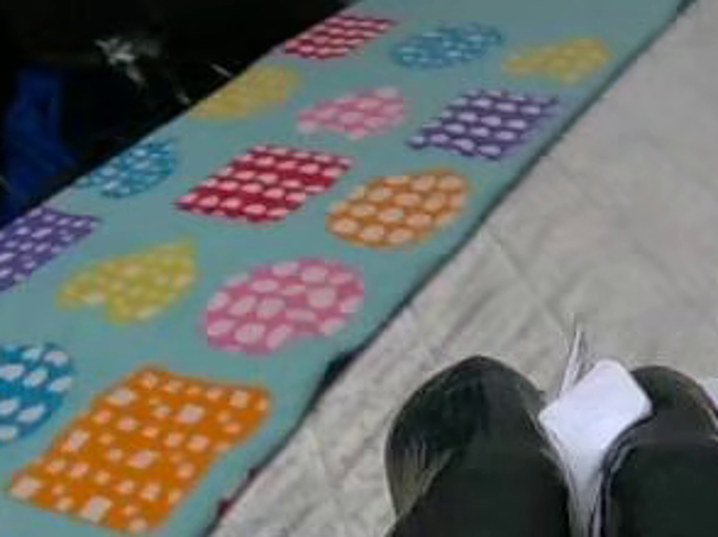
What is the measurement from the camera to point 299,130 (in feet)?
3.563

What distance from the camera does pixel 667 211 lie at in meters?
0.818

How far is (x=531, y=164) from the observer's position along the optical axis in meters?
0.940

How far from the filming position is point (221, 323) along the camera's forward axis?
798 millimetres

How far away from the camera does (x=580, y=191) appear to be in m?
0.875

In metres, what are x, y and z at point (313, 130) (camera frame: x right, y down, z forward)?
(-0.045, -0.143, 1.079)

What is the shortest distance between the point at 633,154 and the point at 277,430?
447mm

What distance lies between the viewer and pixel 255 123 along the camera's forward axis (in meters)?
1.121

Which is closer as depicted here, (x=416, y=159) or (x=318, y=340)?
(x=318, y=340)

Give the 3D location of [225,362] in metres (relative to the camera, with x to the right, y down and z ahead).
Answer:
(-0.097, 0.071, 0.751)

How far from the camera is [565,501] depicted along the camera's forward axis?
0.230 feet

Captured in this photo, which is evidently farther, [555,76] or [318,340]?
[555,76]

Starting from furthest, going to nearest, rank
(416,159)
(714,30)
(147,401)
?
(714,30), (416,159), (147,401)

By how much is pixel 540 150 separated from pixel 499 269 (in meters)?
0.208

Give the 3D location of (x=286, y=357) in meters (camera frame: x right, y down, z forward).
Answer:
(-0.052, 0.067, 0.741)

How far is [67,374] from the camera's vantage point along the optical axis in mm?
781

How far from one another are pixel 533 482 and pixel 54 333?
812 millimetres

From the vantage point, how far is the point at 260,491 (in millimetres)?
627

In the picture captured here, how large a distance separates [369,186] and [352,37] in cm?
40.4

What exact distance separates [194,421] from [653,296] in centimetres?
34.3

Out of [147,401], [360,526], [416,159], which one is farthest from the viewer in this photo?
[416,159]

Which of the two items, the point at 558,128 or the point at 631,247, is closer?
the point at 631,247

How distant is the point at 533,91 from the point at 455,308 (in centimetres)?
39.2
